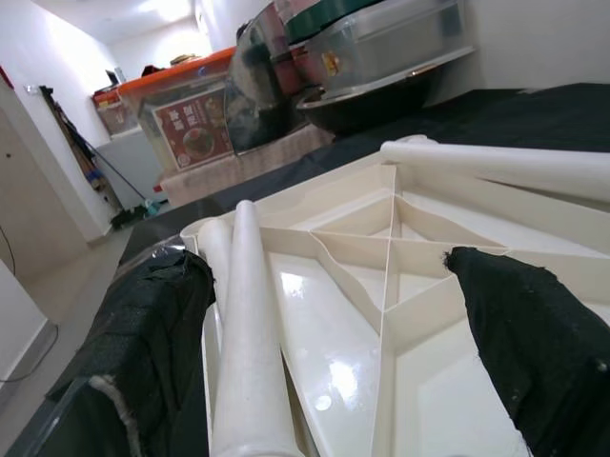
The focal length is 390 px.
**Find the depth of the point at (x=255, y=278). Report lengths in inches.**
About 11.7 inches

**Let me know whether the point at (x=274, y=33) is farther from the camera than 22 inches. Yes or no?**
Yes

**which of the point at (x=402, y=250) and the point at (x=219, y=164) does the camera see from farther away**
The point at (x=219, y=164)

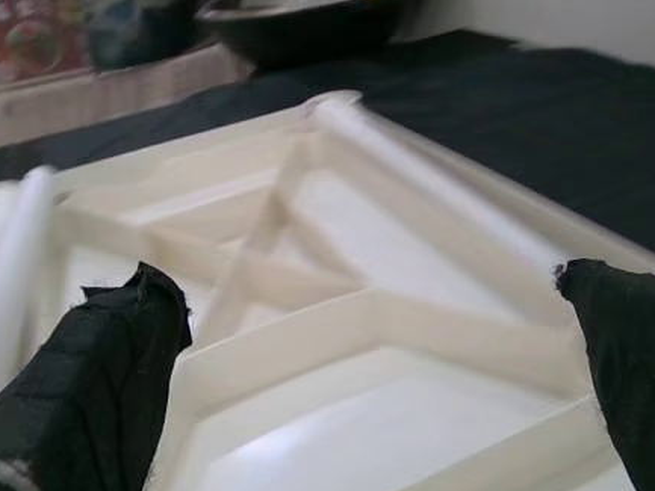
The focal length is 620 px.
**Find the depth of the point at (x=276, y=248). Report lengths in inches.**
About 16.6 inches

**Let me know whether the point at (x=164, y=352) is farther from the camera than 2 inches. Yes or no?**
Yes

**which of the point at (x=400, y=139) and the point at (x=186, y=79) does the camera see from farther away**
The point at (x=186, y=79)

